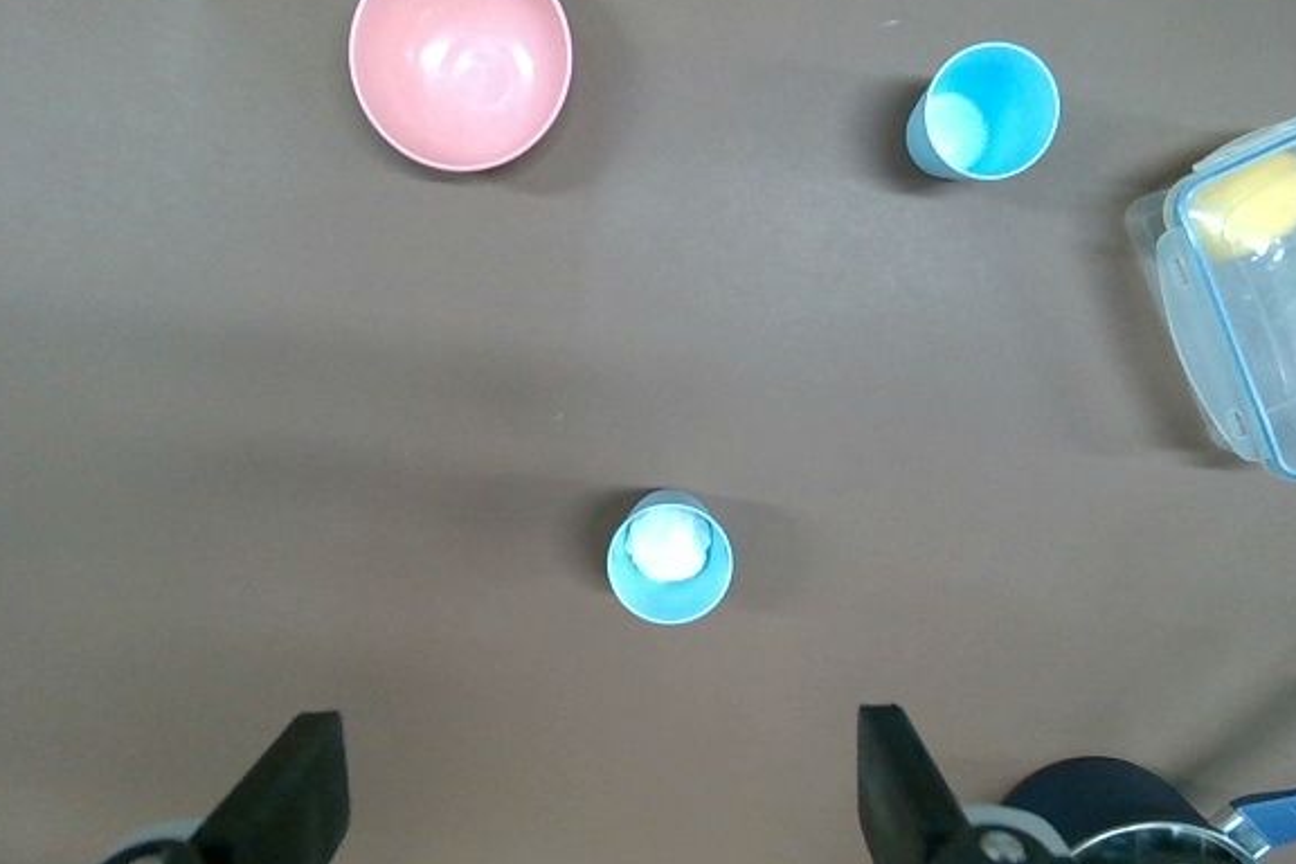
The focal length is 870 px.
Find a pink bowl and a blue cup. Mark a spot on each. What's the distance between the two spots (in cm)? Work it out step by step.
Pink bowl: at (460, 50), depth ≈ 54.7 cm
Blue cup: at (984, 118), depth ≈ 55.5 cm
Gap across the image ≈ 33.6 cm
Depth gap = 55.5 - 54.7 = 0.8 cm
Straight-line distance = sqrt(gap across the image^2 + depth gap^2) = sqrt(33.6^2 + 0.8^2) = 33.6 cm
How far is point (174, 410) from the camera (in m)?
0.599
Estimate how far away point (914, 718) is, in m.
0.624
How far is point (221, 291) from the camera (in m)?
0.586
